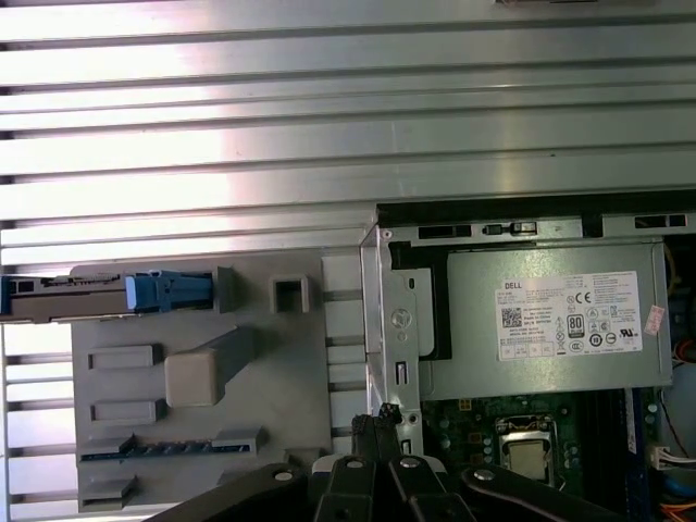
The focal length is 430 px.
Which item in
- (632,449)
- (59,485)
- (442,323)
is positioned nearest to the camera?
(442,323)

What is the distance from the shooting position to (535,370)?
22.3 centimetres

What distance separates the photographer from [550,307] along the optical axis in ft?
0.73

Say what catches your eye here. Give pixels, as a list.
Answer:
- point (383, 415)

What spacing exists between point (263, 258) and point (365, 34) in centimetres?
22.2

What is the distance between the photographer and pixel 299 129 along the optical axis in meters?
0.38

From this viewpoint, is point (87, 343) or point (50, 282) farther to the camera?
point (87, 343)

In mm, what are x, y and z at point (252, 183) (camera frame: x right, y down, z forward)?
(-85, -73, 381)

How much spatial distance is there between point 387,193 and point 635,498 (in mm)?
324

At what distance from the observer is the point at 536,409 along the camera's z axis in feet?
1.19

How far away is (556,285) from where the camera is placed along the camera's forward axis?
224 mm

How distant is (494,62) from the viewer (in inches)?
15.33

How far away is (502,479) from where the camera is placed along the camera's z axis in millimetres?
106

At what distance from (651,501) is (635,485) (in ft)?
0.06

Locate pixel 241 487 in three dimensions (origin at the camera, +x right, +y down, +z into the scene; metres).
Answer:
(-0.025, 0.052, 0.099)

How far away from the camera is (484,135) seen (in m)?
0.39

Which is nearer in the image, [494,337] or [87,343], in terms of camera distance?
[494,337]

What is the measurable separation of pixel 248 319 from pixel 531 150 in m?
0.29
